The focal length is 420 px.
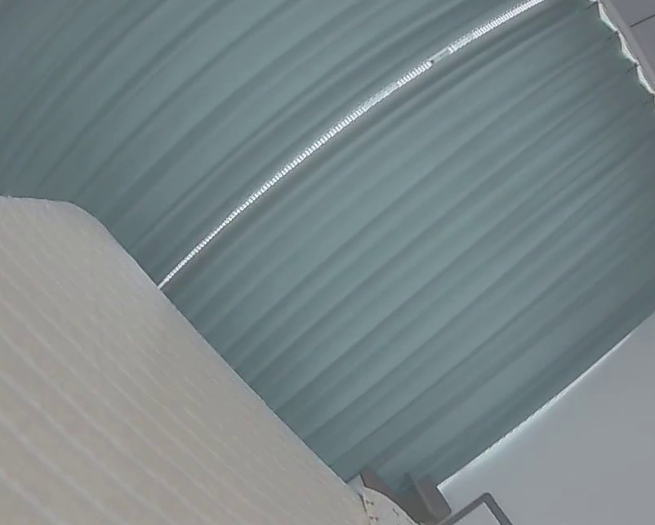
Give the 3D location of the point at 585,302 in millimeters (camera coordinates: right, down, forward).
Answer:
(1323, 133, 1992)

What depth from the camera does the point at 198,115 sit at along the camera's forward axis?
181.1 cm

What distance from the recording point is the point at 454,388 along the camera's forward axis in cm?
195.8

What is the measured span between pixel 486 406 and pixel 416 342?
1.724 feet

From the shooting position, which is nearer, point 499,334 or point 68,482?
point 68,482

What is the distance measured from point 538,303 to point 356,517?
134.8 cm

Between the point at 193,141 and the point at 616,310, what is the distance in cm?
221.4

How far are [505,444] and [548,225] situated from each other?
1.117 meters

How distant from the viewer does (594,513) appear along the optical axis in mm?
1216

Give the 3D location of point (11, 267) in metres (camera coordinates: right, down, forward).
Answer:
(-0.649, -0.031, 0.781)

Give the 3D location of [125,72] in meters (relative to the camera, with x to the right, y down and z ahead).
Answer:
(-0.851, -0.864, 1.777)

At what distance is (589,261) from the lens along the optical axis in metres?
1.982

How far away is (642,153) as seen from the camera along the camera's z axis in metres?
1.983

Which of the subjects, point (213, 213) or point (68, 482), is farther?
point (213, 213)

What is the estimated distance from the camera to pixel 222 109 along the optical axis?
5.962 ft

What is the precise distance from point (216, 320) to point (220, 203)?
0.503m

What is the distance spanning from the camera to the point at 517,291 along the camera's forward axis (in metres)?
1.959

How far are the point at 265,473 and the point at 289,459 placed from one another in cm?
25.7

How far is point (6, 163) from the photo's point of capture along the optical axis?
1746 millimetres

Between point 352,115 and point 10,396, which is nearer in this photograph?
point 10,396

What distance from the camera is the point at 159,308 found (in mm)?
1373
